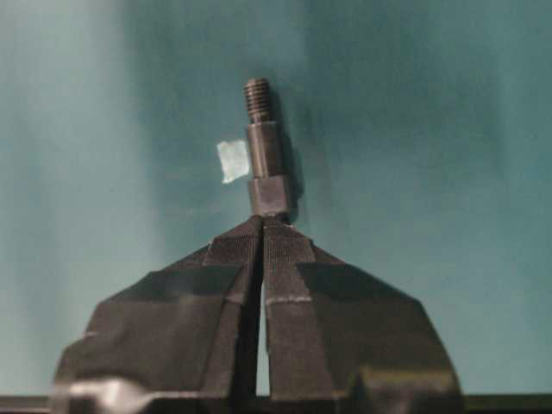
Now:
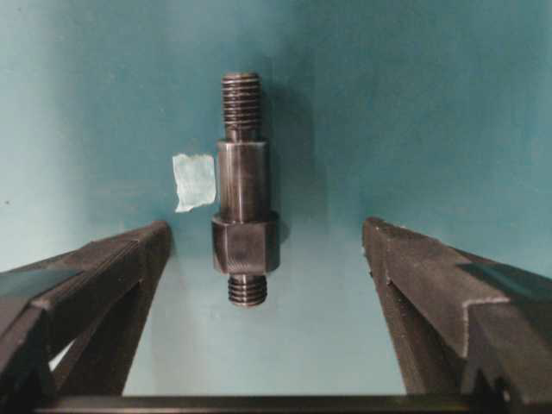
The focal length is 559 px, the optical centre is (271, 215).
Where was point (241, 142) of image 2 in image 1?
[260, 123]
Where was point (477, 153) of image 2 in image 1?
[428, 114]
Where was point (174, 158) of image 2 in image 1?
[218, 145]
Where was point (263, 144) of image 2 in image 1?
[275, 122]
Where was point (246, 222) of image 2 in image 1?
[269, 176]
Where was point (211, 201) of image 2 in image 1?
[246, 172]
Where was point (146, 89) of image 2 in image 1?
[195, 100]
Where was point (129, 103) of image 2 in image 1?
[185, 112]
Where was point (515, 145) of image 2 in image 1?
[454, 104]
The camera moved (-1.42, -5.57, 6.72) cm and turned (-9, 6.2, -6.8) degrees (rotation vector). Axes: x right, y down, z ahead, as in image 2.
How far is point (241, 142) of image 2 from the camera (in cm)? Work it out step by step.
Same point in image 1: (260, 123)
Lens distortion: small
Corrected for the turn = (260, 123) rotated by (9, -6.2, 6.8) degrees = (214, 24)
Shift in y = 24 − 142 = -118 px
Pixels from centre = 24 − 215 = -191 px
Depth = (focal length × move down − pixels from centre × move ahead) / shift = (559 × (-5.57) − (-191) × 6.72) / (-118) = (-3113.63 − (-1283.52)) / (-118) = -1830.11 / (-118) = 15.5 cm
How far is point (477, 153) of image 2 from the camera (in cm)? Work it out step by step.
Same point in image 1: (428, 114)
Lens distortion: small
Corrected for the turn = (428, 114) rotated by (9, -6.2, 6.8) degrees = (385, 40)
Shift in y = 40 − 153 = -113 px
Pixels from centre = 40 − 215 = -175 px
Depth = (focal length × move down − pixels from centre × move ahead) / shift = (559 × (-5.57) − (-175) × 6.72) / (-113) = (-3113.63 − (-1176)) / (-113) = -1937.63 / (-113) = 17.1 cm
